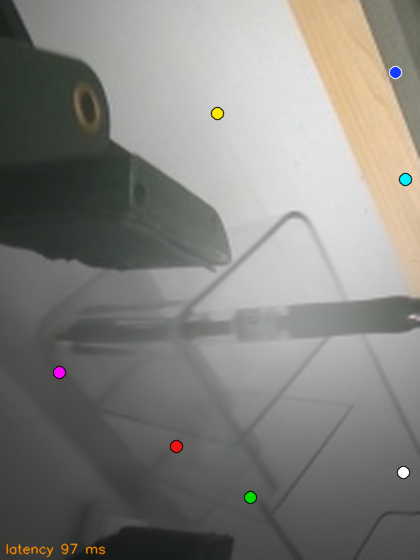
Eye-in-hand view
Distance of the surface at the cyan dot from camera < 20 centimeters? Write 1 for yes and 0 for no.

0

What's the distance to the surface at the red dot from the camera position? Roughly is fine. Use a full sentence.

The surface at the red dot sits 19 centimeters from the camera.

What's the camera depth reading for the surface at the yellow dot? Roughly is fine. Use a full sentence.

The depth at the surface at the yellow dot is 28 centimeters.

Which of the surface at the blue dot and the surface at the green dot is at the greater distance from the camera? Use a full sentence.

Of the surface at the blue dot and the surface at the green dot, the one with the larger depth is the surface at the blue dot.

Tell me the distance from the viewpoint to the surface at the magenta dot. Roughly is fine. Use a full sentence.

The depth at the surface at the magenta dot is 22 centimeters.

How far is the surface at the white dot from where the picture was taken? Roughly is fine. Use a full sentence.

From the viewpoint of this photo, the surface at the white dot is 21 centimeters away.

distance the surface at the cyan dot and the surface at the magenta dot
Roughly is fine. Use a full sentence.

The straight-line distance between the surface at the cyan dot and the surface at the magenta dot is 30 centimeters.

